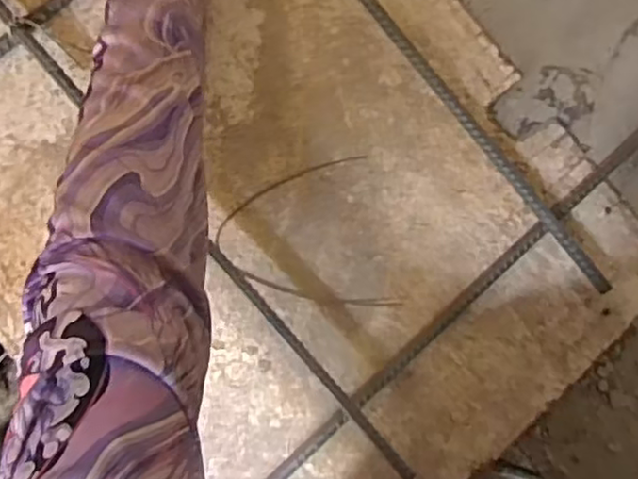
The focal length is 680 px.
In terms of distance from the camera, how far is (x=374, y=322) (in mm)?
505

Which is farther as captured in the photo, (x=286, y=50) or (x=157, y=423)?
(x=286, y=50)

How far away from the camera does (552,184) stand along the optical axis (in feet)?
1.706

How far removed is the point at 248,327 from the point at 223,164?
120 millimetres

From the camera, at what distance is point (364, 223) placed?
50.5cm

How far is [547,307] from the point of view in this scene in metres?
0.521

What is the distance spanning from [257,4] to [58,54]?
146 millimetres

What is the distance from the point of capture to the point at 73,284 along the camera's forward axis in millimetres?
321

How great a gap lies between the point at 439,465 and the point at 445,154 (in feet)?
0.766

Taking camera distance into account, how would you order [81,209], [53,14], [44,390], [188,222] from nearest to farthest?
[44,390], [81,209], [188,222], [53,14]

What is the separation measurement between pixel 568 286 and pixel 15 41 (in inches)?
17.30

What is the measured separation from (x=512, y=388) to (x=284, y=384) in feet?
0.567

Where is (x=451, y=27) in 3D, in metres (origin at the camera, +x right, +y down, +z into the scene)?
(0.100, -0.159, 0.513)

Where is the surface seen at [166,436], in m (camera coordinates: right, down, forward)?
(-0.065, 0.083, 0.287)

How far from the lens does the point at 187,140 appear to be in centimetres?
38.9

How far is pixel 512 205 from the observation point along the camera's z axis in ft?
1.693

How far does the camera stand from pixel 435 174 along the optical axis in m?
0.510

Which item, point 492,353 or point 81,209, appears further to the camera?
point 492,353

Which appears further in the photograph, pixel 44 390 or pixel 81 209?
pixel 81 209

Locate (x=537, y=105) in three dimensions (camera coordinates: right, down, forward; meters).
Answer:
(0.167, -0.103, 0.523)

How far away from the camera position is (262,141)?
497 millimetres

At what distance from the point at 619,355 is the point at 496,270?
12.1 cm

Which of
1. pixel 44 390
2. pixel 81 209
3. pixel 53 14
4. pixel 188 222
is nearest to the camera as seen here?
pixel 44 390
